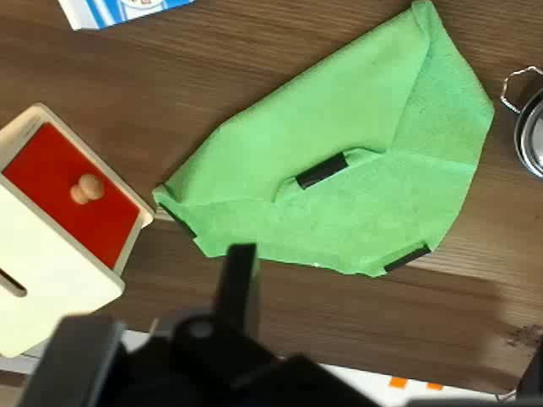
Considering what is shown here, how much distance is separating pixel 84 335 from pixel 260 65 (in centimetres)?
41.7

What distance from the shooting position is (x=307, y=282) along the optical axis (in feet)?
2.147

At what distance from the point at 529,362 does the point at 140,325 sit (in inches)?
17.48

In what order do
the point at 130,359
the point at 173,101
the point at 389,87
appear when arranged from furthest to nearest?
the point at 173,101 > the point at 389,87 > the point at 130,359

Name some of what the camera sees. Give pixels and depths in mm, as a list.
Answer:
- green cloth [325,136]: 536 mm

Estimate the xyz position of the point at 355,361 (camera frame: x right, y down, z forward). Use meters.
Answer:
(0.099, 0.184, 0.717)

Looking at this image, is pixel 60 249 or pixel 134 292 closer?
pixel 60 249

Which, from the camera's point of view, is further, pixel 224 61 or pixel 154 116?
pixel 154 116

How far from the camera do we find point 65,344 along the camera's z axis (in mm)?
114

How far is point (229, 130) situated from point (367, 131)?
0.119 m

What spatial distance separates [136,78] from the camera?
53.2cm

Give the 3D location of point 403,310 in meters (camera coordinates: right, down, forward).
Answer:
(0.142, 0.115, 0.659)

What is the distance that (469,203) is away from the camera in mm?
564

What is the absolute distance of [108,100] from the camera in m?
0.548

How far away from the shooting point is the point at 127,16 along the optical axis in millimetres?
459

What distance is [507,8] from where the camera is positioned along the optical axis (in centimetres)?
45.3

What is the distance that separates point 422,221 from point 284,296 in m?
0.179

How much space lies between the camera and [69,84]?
1.784ft
